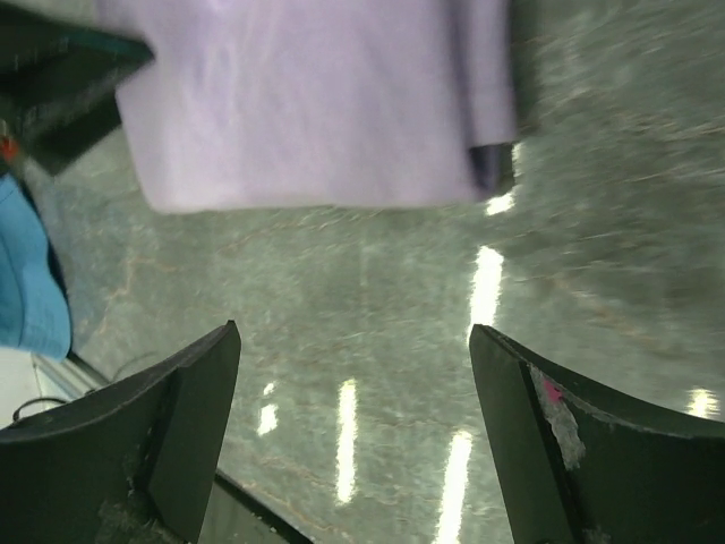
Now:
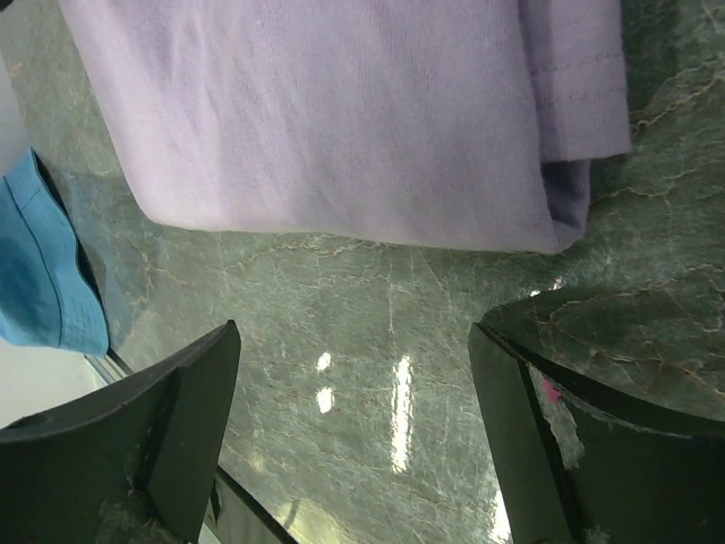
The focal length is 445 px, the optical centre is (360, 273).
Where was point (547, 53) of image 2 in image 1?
[469, 83]
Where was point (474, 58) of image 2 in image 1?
[428, 82]
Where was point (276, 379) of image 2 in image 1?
[259, 345]
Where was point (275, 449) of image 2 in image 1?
[252, 414]
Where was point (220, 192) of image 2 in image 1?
[239, 173]
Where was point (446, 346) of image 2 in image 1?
[405, 290]
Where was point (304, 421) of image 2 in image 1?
[282, 379]
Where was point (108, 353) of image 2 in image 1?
[68, 354]
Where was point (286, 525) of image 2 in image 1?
[255, 490]
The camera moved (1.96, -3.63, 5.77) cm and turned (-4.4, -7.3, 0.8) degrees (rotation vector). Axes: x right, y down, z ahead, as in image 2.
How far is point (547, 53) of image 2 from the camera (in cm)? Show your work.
In image 1: (469, 83)
Lens distortion: small
Without the rotation = (469, 83) rotated by (4.4, 7.3, -0.8) degrees = (534, 30)
Parallax in y = 30 - 53 = -23 px
Pixels from centre = 30 - 273 = -243 px
Depth = (focal length * move down - pixels from centre * move ahead) / parallax = (445 * (-3.63) - (-243) * 5.77) / (-23) = (-1615.35 - (-1402.11)) / (-23) = -213.24 / (-23) = 9.3 cm
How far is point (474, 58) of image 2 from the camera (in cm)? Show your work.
In image 1: (428, 82)
Lens distortion: small
Without the rotation = (428, 82) rotated by (4.4, 7.3, -0.8) degrees = (488, 32)
Parallax in y = 32 - 58 = -26 px
Pixels from centre = 32 - 273 = -241 px
Depth = (focal length * move down - pixels from centre * move ahead) / parallax = (445 * (-3.63) - (-241) * 5.77) / (-26) = (-1615.35 - (-1390.57)) / (-26) = -224.78 / (-26) = 8.6 cm
